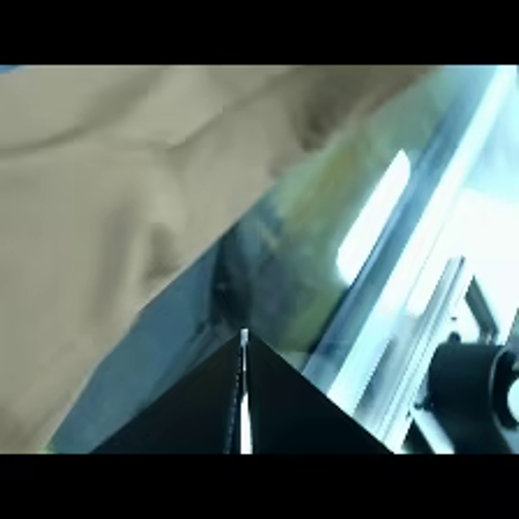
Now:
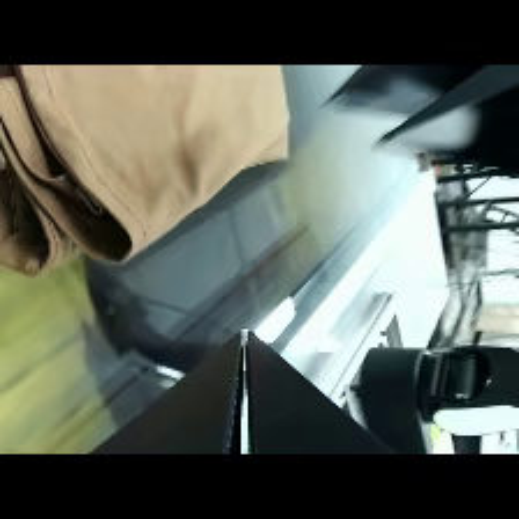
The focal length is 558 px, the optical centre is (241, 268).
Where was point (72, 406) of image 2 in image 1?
out of view
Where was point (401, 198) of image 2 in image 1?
[469, 119]
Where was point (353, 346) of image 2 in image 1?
[418, 344]
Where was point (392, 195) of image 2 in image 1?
[456, 121]
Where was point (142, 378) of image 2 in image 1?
out of view
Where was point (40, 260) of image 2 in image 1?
out of view
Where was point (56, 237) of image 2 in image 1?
out of view
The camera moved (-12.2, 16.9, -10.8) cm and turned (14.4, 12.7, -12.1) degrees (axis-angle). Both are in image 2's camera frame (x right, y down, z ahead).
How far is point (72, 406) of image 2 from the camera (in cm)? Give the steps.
Same point in image 1: out of view, so can't triangulate
Estimated depth ≈ 35.9 cm
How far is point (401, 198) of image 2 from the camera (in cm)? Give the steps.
Same point in image 1: (469, 119)
Lens distortion: small
With the camera's turn undone = (469, 119) rotated by (-14.4, -12.7, 12.1) degrees = (341, 301)
Parallax in y = 301 − 198 = 103 px
Pixels from centre = 301 − 268 = 33 px
Depth = (focal length × move down − pixels from centre × move ahead) / parallax = (558 × 16.9 − 33 × (-10.8)) / 103 = (9430.2 − (-356.4)) / 103 = 9786.6 / 103 = 95.0 cm
